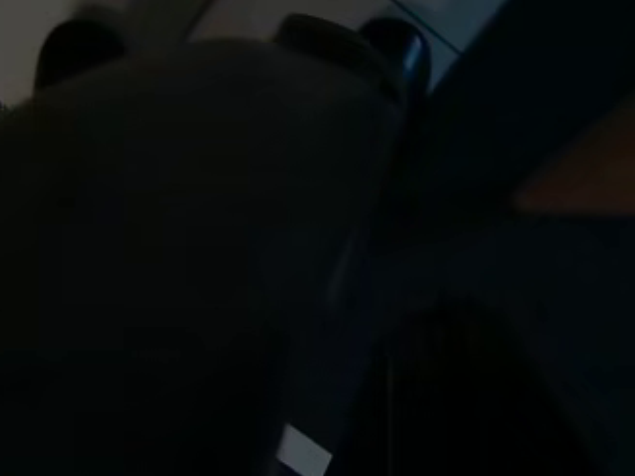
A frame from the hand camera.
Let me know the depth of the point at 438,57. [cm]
56.0 centimetres.
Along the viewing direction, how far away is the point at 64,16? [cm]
57.1 centimetres.
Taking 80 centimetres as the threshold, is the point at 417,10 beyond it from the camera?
Nope.
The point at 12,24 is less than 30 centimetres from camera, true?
Nope.
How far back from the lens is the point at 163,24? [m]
0.568 metres.
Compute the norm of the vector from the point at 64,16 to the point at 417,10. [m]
0.253 metres.
